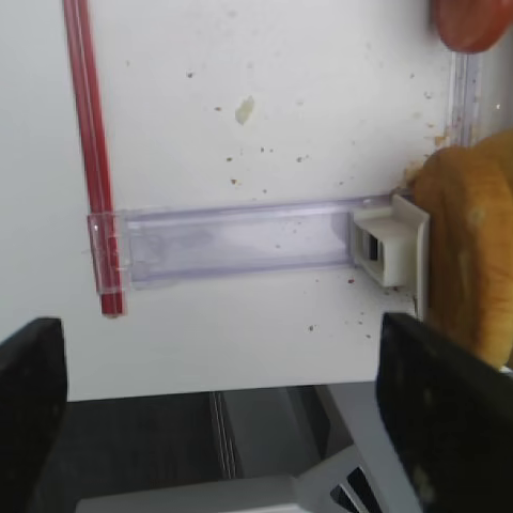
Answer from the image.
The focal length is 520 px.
How far apart sideways are the gripper tips and the bun halves at x=485, y=251, and in what direction? Tell me briefly. About 83 millimetres to the right.
Estimate how much forward motion is left before the fingertips come level with the bun halves at x=485, y=251. Tell me briefly. 49 millimetres or so.
What's the tool-frame vertical offset between the gripper's line and the bun halves at x=485, y=251? Tell me briefly. Shift 4 millimetres up to line up.
